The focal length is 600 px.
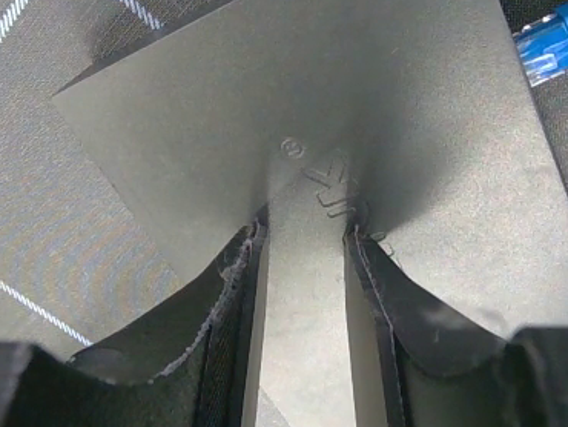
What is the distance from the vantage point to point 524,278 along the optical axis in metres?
0.155

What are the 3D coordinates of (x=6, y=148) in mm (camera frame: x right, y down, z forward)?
(-81, -19, 179)

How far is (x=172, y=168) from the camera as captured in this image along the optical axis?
0.483 ft

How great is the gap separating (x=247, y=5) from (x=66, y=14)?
0.188 ft

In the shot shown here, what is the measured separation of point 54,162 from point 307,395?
4.02 inches

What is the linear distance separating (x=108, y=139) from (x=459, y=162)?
3.29 inches

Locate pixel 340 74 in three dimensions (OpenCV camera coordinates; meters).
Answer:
(0.012, -0.030, 0.130)

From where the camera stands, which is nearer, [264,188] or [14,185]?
[264,188]

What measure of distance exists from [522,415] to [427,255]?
11.6 cm

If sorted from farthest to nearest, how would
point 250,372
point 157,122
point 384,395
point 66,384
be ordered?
point 157,122 > point 250,372 > point 384,395 > point 66,384

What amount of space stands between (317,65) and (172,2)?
0.046 m

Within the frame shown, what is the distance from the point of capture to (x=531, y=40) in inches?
5.05

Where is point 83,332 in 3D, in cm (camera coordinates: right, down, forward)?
(-6.9, 4.1, 21.5)

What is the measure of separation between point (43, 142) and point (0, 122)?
13 millimetres

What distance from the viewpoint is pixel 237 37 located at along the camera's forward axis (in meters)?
0.129

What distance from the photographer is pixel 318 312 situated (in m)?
0.167

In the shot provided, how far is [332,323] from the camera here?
0.169m

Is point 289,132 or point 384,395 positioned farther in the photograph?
point 289,132

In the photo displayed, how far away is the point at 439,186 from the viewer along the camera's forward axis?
143 mm

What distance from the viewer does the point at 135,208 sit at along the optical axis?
6.09 inches

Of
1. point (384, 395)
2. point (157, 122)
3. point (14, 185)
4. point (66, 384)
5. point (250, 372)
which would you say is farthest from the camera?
point (14, 185)

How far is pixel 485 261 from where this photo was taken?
6.02 inches

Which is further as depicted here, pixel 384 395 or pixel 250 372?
pixel 250 372
